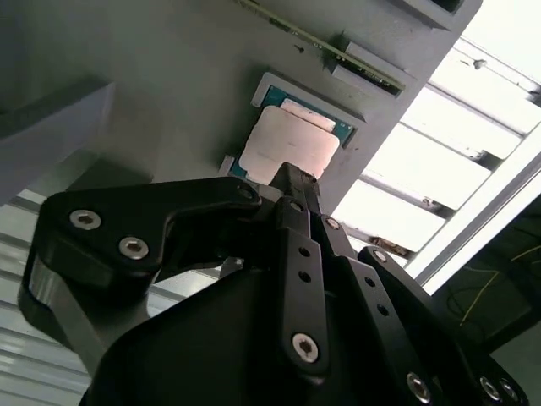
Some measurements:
Operator: Estimate the distance between the camera and pixel column 25, row 343.
(a) 312 millimeters
(b) 524 millimeters
Robot: (a)
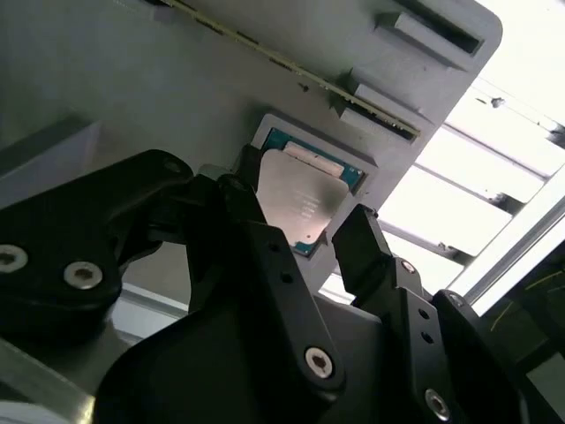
Operator: Estimate the distance between the camera and pixel column 543, row 51.
(a) 62 millimeters
(b) 97 millimeters
(c) 151 millimeters
(d) 236 millimeters
Robot: (c)
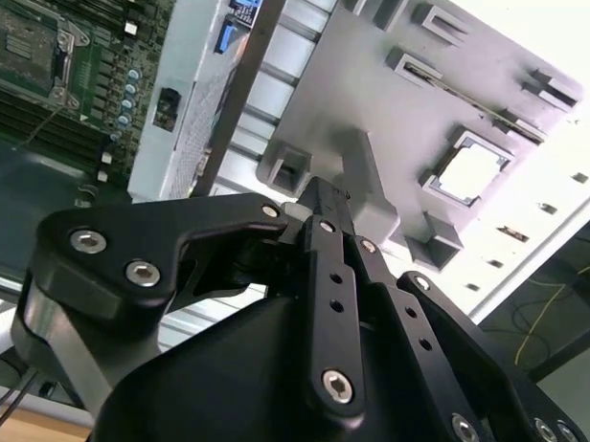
Operator: Estimate the distance between the camera and pixel column 548, row 342.
(a) 1653 millimeters
(b) 849 millimeters
(c) 3216 millimeters
Robot: (a)
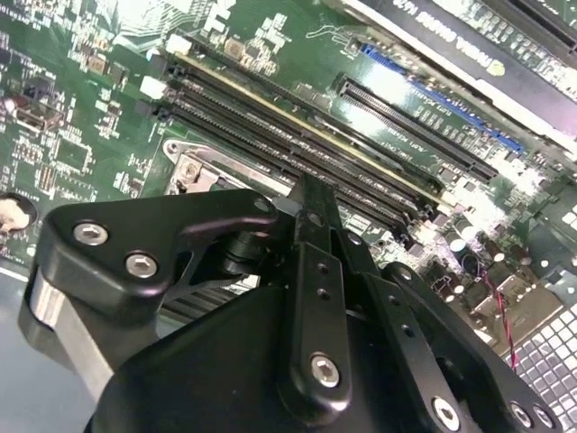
Operator: Estimate the distance between the camera and pixel column 364, row 367.
(a) 363 millimeters
(b) 79 millimeters
(c) 131 millimeters
(d) 218 millimeters
Robot: (b)
